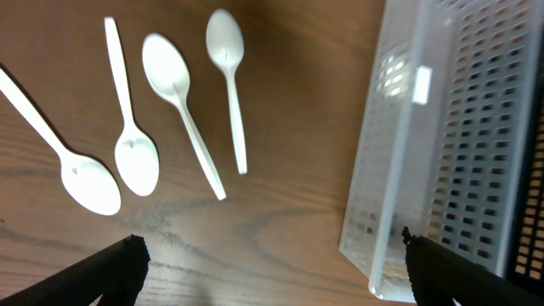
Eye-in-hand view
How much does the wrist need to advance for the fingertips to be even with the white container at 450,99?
About 25 cm along the axis.
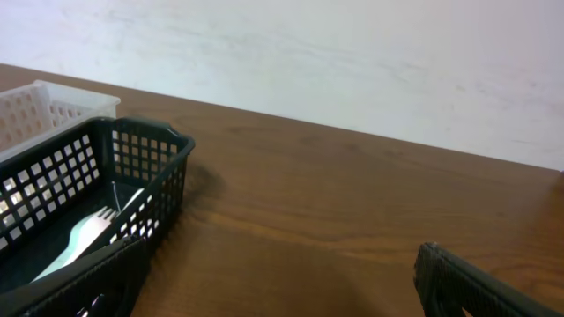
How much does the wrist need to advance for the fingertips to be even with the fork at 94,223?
About 16 cm along the axis.
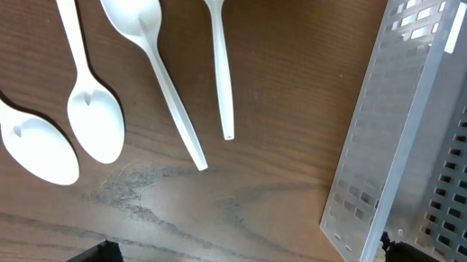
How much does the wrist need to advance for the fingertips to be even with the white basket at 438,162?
About 19 cm along the axis.
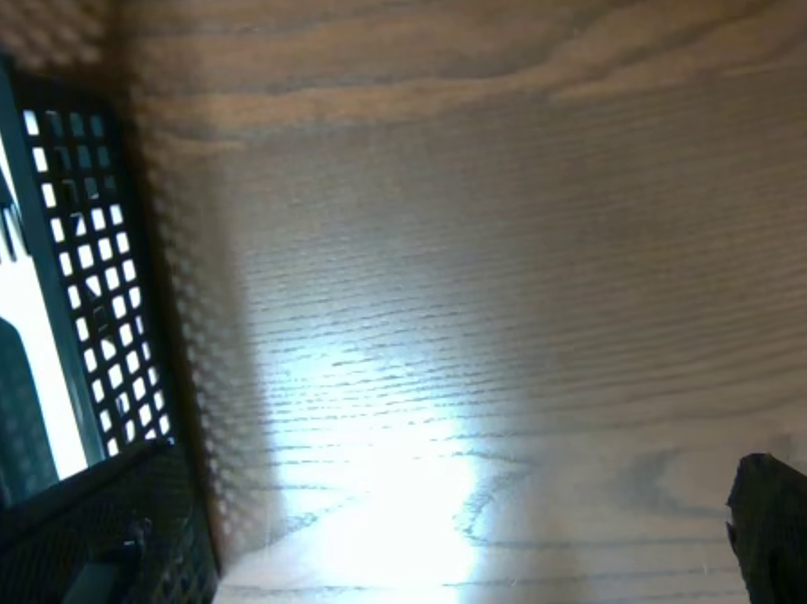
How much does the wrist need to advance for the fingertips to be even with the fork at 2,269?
About 17 cm along the axis.
